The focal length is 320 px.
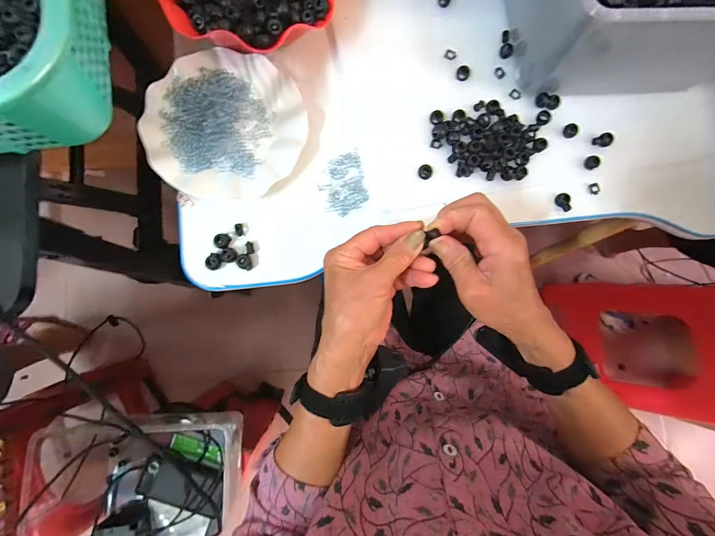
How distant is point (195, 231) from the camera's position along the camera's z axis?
36.8 cm

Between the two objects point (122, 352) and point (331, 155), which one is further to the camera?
point (122, 352)

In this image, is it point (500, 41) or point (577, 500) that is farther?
point (500, 41)

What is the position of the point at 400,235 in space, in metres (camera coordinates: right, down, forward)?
(0.038, -0.029, 0.289)

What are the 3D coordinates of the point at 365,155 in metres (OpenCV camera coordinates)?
(0.010, -0.140, 0.402)

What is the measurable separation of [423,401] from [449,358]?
0.330 feet

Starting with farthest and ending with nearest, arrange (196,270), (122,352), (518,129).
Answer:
(122,352)
(518,129)
(196,270)

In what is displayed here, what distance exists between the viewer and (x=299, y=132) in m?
0.388

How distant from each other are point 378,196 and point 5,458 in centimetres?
73.7

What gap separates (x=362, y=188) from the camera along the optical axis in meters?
0.396

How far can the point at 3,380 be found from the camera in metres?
0.755

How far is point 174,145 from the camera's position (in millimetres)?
375

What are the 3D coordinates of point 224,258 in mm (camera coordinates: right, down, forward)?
(-151, -11, 367)

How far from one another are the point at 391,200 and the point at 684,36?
42.2 centimetres

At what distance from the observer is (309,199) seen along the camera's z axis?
1.276ft

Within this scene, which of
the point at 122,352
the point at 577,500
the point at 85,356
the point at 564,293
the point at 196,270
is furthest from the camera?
the point at 564,293

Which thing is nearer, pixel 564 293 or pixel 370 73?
pixel 370 73

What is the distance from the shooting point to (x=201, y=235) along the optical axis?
1.208 feet

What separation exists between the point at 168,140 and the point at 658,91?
2.143 feet

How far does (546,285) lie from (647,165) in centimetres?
97.9

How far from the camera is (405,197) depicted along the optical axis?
0.392m

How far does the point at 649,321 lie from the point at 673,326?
0.265 feet

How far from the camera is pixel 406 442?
31.8cm
